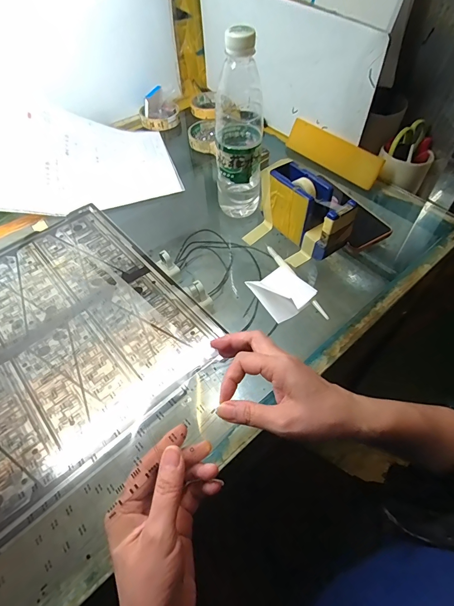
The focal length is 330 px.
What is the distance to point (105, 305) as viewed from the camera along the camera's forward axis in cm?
42.0

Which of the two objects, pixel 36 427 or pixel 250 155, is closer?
pixel 36 427

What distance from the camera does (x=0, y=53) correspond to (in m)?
0.575

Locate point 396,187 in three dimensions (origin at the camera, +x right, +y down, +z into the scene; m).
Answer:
(0.284, -0.194, 0.555)

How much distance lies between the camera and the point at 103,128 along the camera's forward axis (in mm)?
638

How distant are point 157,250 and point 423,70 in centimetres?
56.7

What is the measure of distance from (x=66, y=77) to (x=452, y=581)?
0.874 meters

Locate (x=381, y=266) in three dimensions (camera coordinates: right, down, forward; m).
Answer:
(0.318, -0.075, 0.680)

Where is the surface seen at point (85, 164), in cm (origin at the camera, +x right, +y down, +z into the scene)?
(-25.3, -24.7, 59.2)

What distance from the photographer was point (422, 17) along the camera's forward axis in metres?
0.503

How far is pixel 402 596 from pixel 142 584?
0.578 ft

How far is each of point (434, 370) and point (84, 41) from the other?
4.884ft

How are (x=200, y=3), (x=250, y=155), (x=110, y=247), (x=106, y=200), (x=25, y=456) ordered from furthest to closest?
(x=200, y=3) → (x=106, y=200) → (x=110, y=247) → (x=250, y=155) → (x=25, y=456)

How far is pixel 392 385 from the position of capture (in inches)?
54.96

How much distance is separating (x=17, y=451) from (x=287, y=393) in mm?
267

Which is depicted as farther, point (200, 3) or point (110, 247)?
point (200, 3)

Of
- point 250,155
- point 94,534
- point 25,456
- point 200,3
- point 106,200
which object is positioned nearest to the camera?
point 94,534

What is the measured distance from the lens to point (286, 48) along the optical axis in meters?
0.553

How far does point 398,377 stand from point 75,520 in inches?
56.77

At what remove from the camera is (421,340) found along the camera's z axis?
4.141ft

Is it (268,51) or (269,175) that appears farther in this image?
(268,51)

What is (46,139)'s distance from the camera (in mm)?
561

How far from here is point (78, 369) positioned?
1.214 feet
